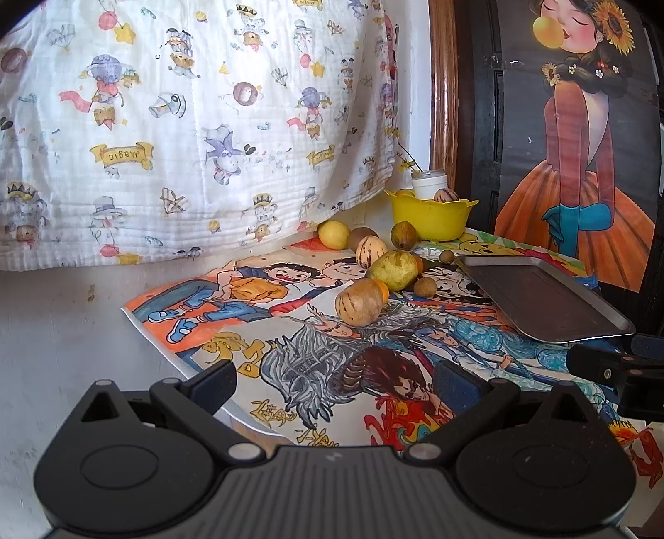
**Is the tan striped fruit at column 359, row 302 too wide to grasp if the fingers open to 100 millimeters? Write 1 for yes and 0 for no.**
0

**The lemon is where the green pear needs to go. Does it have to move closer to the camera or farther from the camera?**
farther

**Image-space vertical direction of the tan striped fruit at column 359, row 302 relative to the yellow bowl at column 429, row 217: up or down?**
down

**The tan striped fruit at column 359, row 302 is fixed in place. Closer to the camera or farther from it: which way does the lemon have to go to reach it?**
closer

